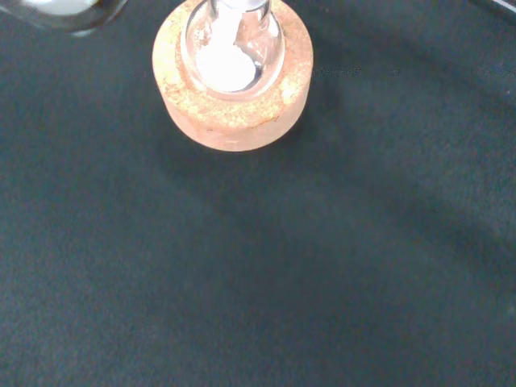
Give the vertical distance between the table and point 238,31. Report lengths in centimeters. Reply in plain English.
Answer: It's 5.4 centimetres up.
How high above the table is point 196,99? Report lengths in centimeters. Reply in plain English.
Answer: It's 3.0 centimetres up.
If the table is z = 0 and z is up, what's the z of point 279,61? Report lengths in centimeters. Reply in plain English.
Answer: It's 3.3 centimetres up.
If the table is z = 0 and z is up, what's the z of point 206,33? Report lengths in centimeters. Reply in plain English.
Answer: Its height is 4.7 centimetres.
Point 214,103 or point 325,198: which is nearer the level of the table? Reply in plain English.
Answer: Point 325,198 is lower.
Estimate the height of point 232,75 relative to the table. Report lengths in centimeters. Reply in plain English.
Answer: It's 3.6 centimetres up.
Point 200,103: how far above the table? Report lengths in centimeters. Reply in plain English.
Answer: Its height is 3.0 centimetres.
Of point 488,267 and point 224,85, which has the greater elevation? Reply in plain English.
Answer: It's point 224,85.
